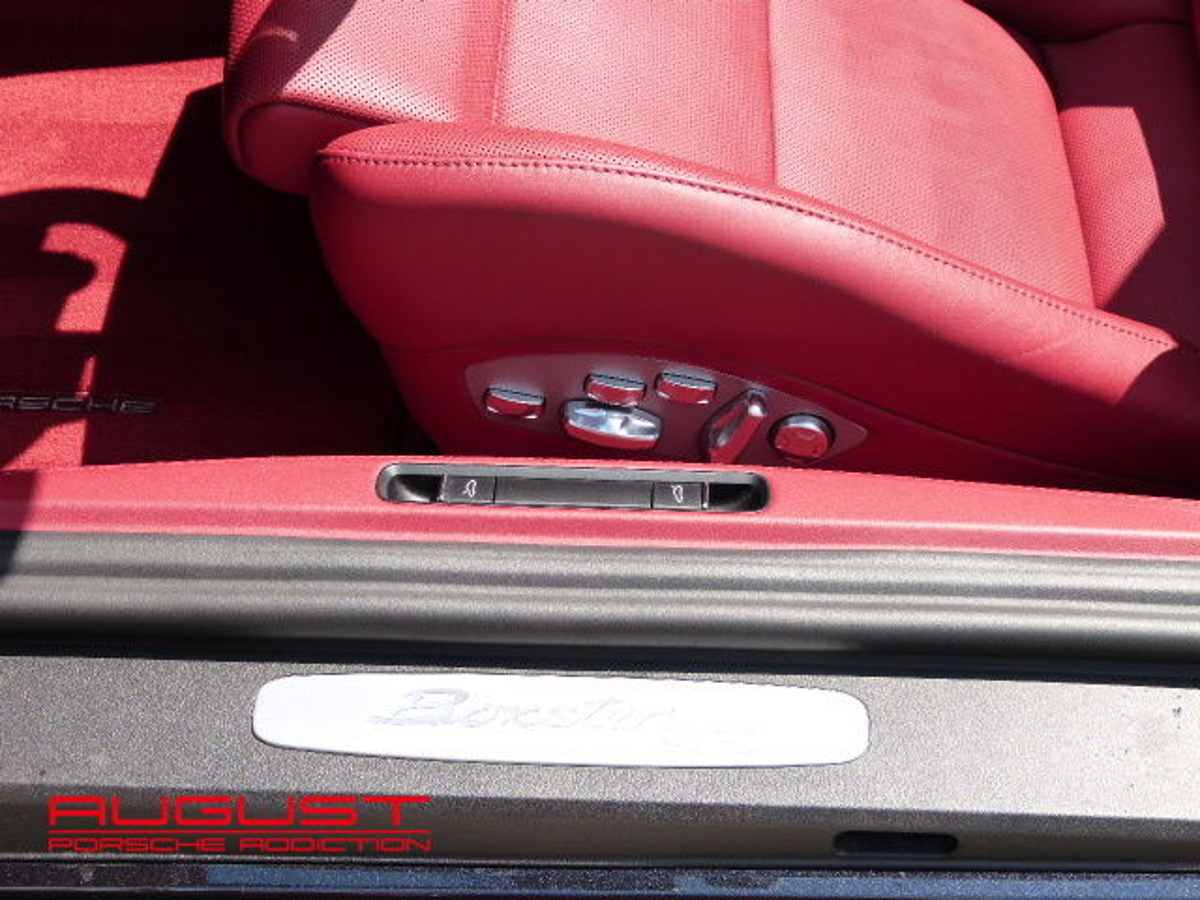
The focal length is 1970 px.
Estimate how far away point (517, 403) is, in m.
1.176
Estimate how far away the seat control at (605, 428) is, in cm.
117.5
